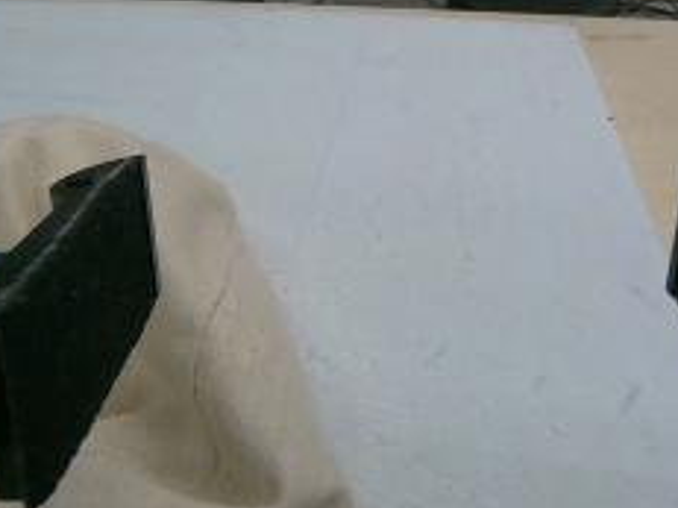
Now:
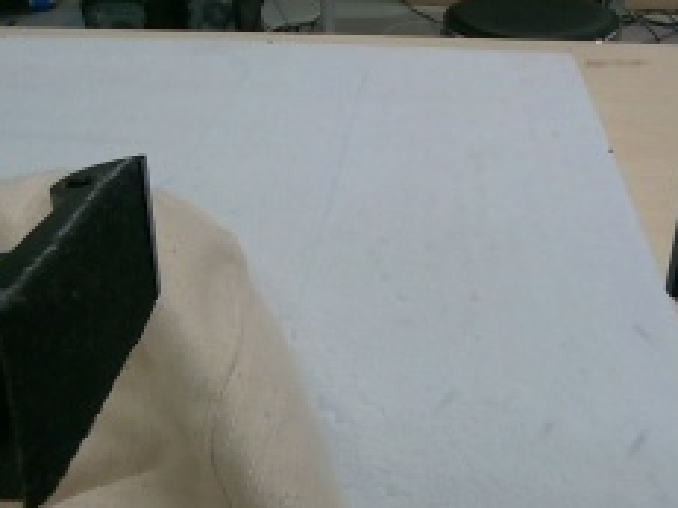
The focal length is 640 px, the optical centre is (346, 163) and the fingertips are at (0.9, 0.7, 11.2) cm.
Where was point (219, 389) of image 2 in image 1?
[204, 324]
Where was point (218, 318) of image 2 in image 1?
[205, 258]
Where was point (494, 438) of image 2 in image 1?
[485, 391]
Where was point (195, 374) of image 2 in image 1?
[178, 308]
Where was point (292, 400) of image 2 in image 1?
[279, 347]
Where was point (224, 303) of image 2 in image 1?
[212, 246]
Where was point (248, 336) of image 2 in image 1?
[235, 278]
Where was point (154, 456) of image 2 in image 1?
[138, 397]
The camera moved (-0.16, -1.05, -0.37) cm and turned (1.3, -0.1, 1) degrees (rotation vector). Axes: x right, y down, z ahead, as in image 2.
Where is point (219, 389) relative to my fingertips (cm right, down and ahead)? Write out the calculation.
In image 1: (204, 324)
Lens distortion: small
With the camera's turn undone = (204, 324) rotated by (-1.3, 0.1, -1) degrees = (207, 342)
Shift in y = 342 − 389 = -47 px
Pixels from centre = 342 − 163 = 179 px
Depth = (focal length × move down − pixels from centre × move ahead) ÷ shift = (640 × (-1.05) − 179 × (-0.37)) ÷ (-47) = (-672 − (-66.23)) ÷ (-47) = -605.77 ÷ (-47) = 12.9 cm
Right of the camera = (x − centre x) × depth ÷ focal length = (219 − 346) × 12.9 ÷ 640 = -2.6 cm
Down from the camera = (y − centre y) × depth ÷ focal length = (389 − 163) × 12.9 ÷ 640 = 4.6 cm
From the fingertips = (right, down, depth) − fingertips = (-2.6, 4.6, 12.9) − (0.9, 0.7, 11.2) = (-3.5, 3.9, 1.7) cm
Is that point where the fingertips would close? no
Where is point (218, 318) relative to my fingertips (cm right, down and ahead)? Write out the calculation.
In image 1: (205, 258)
Lens distortion: small
With the camera's turn undone = (205, 258) rotated by (-1.3, 0.1, -1) degrees = (207, 275)
Shift in y = 275 − 318 = -43 px
Pixels from centre = 275 − 163 = 112 px
Depth = (focal length × move down − pixels from centre × move ahead) ÷ shift = (640 × (-1.05) − 112 × (-0.37)) ÷ (-43) = (-672 − (-41.44)) ÷ (-43) = -630.56 ÷ (-43) = 14.7 cm
Right of the camera = (x − centre x) × depth ÷ focal length = (218 − 346) × 14.7 ÷ 640 = -2.9 cm
Down from the camera = (y − centre y) × depth ÷ focal length = (318 − 163) × 14.7 ÷ 640 = 3.6 cm
From the fingertips = (right, down, depth) − fingertips = (-2.9, 3.6, 14.7) − (0.9, 0.7, 11.2) = (-3.8, 2.9, 3.5) cm
Is that point where the fingertips would close? no
